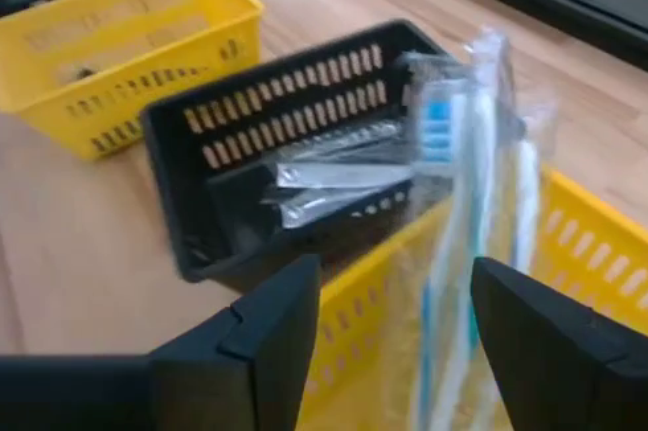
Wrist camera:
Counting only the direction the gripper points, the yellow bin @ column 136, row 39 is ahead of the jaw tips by 25 centimeters.
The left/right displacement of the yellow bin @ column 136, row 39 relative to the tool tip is 19 centimeters left.
